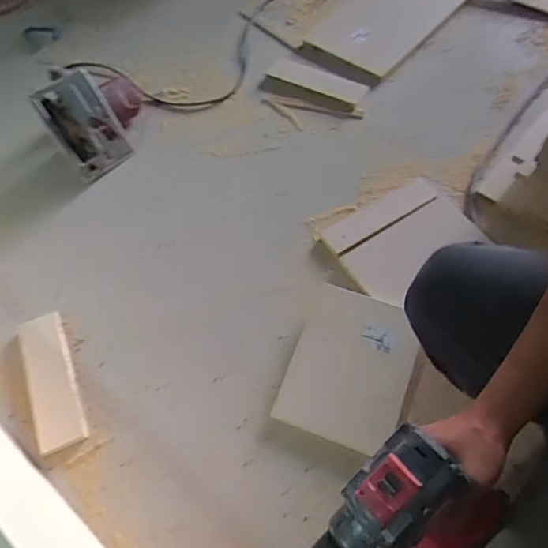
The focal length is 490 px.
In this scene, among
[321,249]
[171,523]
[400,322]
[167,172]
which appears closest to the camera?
[171,523]

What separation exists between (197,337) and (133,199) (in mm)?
420

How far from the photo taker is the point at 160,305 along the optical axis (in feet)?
3.144

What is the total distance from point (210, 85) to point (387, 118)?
439mm

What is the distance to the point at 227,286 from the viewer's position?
94.2 cm

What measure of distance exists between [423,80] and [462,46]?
0.147m

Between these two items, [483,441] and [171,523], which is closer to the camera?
[483,441]

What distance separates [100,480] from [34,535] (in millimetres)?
113

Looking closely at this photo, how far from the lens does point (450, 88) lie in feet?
3.844

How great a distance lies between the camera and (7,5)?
153.0 centimetres

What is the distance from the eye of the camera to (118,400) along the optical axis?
849 mm

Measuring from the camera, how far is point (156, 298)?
3.171ft

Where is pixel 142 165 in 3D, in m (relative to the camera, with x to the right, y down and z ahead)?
(-0.308, -0.255, 1.145)

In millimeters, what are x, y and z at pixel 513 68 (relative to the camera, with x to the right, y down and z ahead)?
(564, -484, 1148)

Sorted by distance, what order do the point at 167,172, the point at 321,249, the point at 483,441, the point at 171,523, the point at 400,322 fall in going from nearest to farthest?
the point at 483,441 < the point at 171,523 < the point at 400,322 < the point at 321,249 < the point at 167,172

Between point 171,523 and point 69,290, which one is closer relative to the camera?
point 171,523

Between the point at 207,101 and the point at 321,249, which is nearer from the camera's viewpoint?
the point at 321,249

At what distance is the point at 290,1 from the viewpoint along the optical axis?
4.484ft

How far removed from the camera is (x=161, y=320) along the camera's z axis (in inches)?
36.87

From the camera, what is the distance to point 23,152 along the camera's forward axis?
1.153 metres

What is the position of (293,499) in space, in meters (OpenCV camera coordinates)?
(0.030, 0.345, 0.747)

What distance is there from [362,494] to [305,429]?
0.437m

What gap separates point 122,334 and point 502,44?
1113mm
